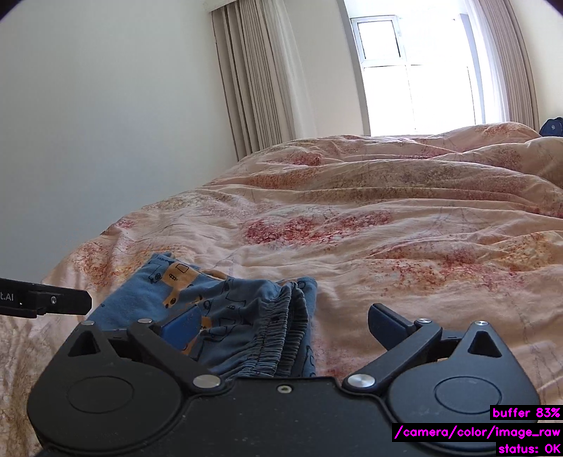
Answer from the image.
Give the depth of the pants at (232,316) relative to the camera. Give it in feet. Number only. 0.6
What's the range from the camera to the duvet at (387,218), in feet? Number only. 1.3
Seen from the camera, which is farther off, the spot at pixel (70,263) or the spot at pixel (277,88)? spot at pixel (277,88)
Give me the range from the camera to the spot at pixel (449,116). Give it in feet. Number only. 7.9
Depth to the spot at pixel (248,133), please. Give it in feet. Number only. 8.4
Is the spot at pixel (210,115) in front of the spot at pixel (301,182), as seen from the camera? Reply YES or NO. NO
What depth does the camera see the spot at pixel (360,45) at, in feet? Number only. 8.0
